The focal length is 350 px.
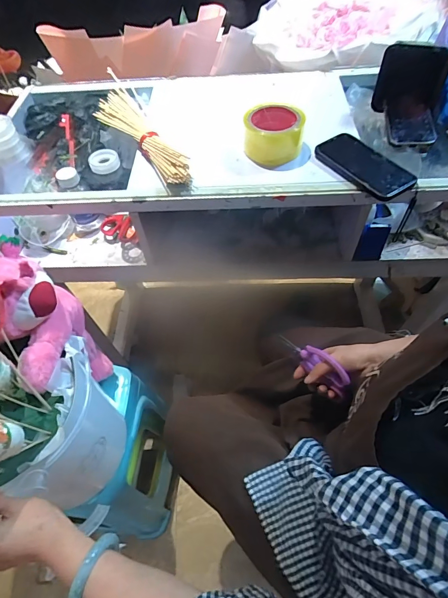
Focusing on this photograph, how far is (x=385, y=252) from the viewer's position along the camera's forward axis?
0.677 m

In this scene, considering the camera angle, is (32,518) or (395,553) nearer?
(395,553)

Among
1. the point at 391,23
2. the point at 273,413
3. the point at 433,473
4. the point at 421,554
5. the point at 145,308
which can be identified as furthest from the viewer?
the point at 145,308

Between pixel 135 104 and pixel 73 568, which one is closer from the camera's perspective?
pixel 73 568

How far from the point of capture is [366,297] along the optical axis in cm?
123.6

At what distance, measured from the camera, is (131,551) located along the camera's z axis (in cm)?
90.7

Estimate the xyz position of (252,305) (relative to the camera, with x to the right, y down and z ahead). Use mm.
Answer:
(111, 26, 1353)

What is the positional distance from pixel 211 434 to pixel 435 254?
0.536 m

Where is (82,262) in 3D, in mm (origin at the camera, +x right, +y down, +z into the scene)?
(-284, -74, 705)

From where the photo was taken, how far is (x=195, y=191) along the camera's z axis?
1.838 ft

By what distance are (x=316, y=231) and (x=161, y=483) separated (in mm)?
717

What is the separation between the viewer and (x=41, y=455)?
0.431 m

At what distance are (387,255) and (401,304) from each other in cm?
73.9

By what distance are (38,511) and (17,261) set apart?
311mm

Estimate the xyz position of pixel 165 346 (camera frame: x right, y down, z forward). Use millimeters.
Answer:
(-215, 173, 1277)

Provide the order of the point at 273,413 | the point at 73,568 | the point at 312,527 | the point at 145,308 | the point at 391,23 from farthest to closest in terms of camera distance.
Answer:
the point at 145,308 → the point at 391,23 → the point at 273,413 → the point at 312,527 → the point at 73,568

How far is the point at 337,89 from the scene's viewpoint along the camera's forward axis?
2.640 feet

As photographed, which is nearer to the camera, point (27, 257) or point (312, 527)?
point (312, 527)

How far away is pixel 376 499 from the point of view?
0.700 ft

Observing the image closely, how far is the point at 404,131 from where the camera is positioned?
59.2 cm

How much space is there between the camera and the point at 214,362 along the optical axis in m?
1.293

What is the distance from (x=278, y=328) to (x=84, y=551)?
1106 mm

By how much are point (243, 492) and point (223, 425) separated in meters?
0.098
